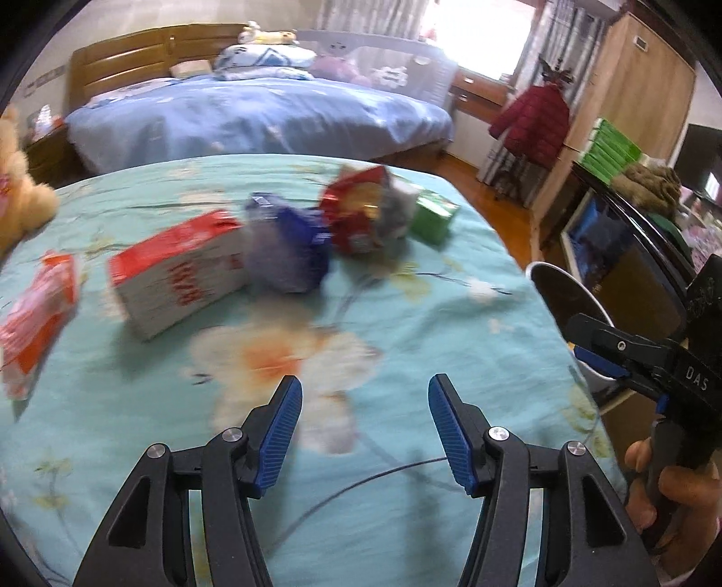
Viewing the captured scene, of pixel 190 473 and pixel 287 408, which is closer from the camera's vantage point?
pixel 190 473

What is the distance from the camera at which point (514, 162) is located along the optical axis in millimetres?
1831

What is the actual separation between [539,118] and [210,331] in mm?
2273

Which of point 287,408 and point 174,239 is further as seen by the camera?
point 174,239

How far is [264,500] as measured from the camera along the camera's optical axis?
10.6cm

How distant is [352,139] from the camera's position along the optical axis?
70.3cm

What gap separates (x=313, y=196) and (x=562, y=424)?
13.06 inches

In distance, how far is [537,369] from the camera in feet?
0.667

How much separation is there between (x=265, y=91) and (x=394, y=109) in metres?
0.617

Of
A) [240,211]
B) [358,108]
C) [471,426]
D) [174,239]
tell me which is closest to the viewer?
[471,426]

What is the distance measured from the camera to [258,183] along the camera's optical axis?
288 millimetres

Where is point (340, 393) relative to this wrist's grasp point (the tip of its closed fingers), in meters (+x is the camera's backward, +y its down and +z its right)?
(-0.025, 0.012, -0.015)

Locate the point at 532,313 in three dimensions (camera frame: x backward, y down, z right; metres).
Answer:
(-0.250, 0.003, 0.170)

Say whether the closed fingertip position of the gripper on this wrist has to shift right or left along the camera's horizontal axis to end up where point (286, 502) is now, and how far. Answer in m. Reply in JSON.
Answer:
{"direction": "left", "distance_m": 0.038}

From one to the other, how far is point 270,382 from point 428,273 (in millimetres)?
163

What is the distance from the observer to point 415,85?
1401 millimetres

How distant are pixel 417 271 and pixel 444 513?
0.629 ft

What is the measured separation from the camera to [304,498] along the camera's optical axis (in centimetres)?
11.1

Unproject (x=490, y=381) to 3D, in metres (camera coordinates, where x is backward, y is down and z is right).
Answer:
(-0.184, 0.051, 0.090)

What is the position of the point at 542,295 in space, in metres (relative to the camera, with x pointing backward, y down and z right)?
(-0.397, -0.025, 0.293)

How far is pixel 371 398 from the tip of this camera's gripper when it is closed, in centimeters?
3.2

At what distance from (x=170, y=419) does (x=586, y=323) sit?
0.799 feet

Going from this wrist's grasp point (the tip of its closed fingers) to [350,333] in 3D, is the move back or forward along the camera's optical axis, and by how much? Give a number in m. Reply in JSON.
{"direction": "forward", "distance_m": 0.054}

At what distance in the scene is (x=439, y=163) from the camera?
6.888ft

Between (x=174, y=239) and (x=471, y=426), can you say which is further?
(x=174, y=239)

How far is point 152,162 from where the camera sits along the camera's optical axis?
315 millimetres

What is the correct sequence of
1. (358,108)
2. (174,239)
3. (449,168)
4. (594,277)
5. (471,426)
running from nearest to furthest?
1. (471,426)
2. (174,239)
3. (594,277)
4. (358,108)
5. (449,168)
